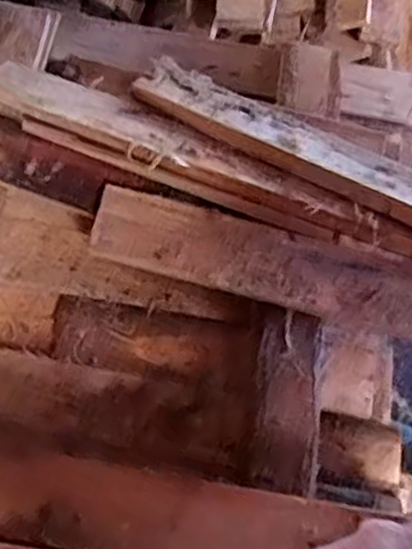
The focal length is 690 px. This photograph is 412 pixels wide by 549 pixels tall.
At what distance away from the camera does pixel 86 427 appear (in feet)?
2.030

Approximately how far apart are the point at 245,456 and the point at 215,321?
4.84 inches

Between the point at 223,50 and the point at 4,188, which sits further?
the point at 223,50

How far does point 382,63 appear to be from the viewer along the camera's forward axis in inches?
40.58

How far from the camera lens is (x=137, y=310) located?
2.162 ft

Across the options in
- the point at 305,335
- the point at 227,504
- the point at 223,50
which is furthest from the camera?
the point at 223,50

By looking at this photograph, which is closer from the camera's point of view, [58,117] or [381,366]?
[58,117]

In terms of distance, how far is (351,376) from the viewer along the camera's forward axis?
2.178ft

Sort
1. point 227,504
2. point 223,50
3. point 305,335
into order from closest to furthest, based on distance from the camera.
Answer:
point 227,504 < point 305,335 < point 223,50

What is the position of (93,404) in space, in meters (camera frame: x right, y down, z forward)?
(-0.101, 0.114, 0.627)

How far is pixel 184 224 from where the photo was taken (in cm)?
60.5

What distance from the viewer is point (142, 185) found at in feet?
2.066

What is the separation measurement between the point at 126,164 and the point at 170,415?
229 millimetres

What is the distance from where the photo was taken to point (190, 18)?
3.223ft

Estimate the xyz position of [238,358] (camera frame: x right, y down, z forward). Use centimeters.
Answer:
(2.9, 7.5, 65.0)

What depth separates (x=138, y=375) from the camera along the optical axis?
0.642 meters

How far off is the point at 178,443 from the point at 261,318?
0.134 meters

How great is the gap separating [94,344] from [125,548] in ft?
0.590

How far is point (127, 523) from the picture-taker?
21.46 inches

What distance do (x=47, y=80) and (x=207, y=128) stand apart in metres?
0.160

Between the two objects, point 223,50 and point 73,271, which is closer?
point 73,271

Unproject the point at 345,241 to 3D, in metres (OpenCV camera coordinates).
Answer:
(0.123, -0.031, 0.612)

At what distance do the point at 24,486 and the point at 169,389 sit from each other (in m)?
0.153
